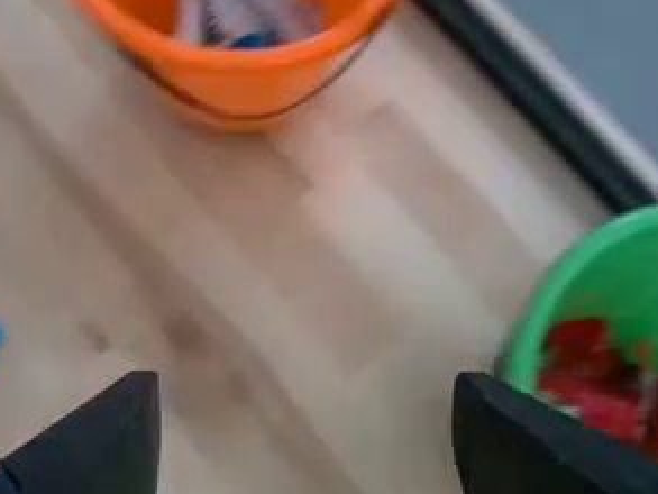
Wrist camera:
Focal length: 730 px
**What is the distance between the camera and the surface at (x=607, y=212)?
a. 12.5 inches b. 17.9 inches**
b.

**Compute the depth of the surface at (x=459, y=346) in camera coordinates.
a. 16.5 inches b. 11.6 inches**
a.

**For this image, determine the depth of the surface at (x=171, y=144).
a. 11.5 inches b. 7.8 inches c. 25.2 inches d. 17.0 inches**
d.

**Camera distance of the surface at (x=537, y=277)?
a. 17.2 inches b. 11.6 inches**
a.

